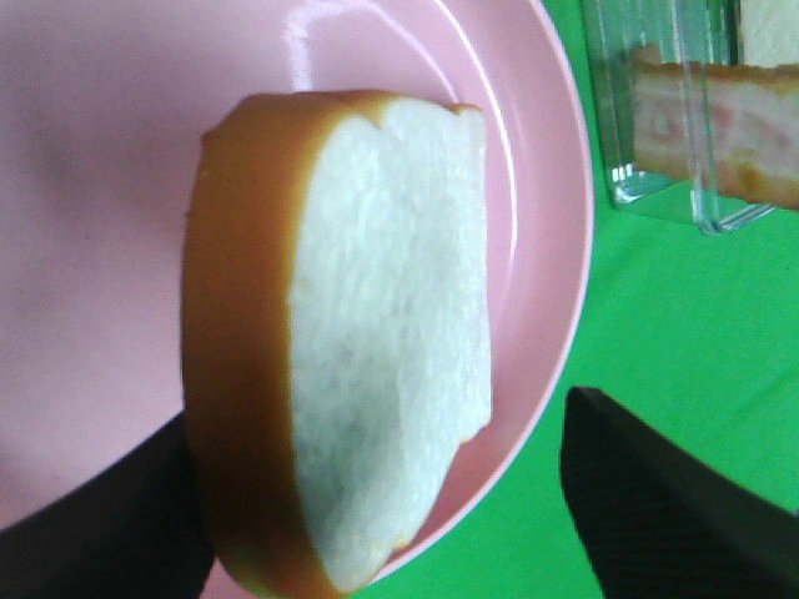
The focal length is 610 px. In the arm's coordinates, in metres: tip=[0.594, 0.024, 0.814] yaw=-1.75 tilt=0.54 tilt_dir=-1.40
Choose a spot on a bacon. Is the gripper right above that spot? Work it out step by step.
Bacon: at (753, 100)
Where the gripper would land: (265, 333)
Gap right in the picture ≈ 0.140 m
Gap up in the picture ≈ 0.073 m
Picture right, in the arm's axes = (cos(yaw), sin(yaw)) = (cos(-1.75), sin(-1.75)) = (-0.178, -0.984)
Picture up, in the arm's axes = (-sin(yaw), cos(yaw)) = (0.984, -0.178)
Move = gap right · picture right + gap up · picture up = 0.140 · (-0.178, -0.984) + 0.073 · (0.984, -0.178) = (0.047, -0.151) m
New position = tip + move = (0.594, 0.024) + (0.047, -0.151) = (0.641, -0.127) m
Distance to move = √(0.047² + (-0.151)²) = 0.158 m
Lined up (within 0.02 m)? 0.158 ≥ 0.02, so no
